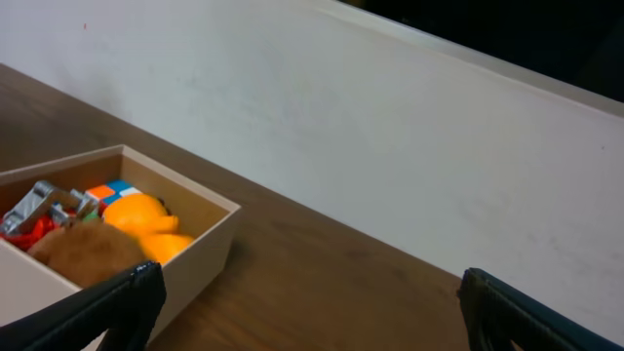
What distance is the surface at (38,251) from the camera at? 0.254 m or so.
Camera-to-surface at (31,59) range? Roughly 0.736 m from the viewpoint.
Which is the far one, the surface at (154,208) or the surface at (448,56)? The surface at (448,56).
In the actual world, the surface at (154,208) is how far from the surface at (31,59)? They're about 0.679 m apart.
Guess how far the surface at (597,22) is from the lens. Close to 0.499 m.
